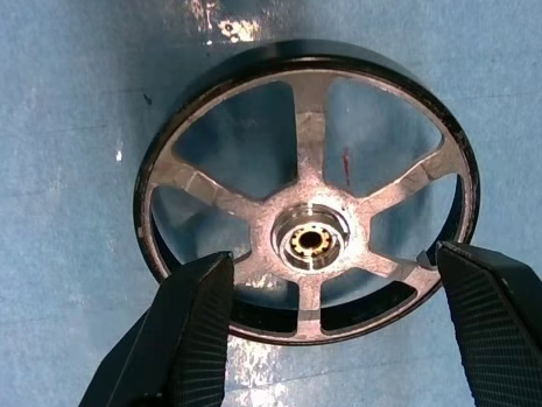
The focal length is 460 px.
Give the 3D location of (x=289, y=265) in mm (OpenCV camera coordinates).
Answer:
(5, 16, 116)

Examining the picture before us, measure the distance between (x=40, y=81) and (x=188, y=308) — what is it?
7.9 centimetres

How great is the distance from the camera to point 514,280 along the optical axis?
75 millimetres

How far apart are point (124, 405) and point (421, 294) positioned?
0.300 feet

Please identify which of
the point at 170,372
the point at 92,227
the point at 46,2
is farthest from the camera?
the point at 92,227

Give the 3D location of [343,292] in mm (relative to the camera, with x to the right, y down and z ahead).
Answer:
(24, 29, 146)

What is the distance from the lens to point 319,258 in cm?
11.8

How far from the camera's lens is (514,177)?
141mm

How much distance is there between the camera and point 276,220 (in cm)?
11.1

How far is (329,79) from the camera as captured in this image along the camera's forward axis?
0.339 feet

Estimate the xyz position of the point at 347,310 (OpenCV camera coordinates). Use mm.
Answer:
(23, 33, 137)

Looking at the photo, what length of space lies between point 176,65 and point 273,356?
0.100 meters

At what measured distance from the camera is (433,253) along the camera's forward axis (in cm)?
13.1

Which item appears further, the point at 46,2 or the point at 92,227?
the point at 92,227

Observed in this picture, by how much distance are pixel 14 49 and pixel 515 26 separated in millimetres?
133

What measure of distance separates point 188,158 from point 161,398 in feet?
0.252

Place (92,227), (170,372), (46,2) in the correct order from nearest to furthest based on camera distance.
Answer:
(170,372), (46,2), (92,227)

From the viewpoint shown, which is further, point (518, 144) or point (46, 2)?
point (518, 144)

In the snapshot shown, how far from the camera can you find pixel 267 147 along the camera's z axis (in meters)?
0.129

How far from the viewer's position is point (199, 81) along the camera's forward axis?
120mm

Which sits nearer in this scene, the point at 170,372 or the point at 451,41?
the point at 170,372

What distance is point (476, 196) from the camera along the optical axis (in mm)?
118
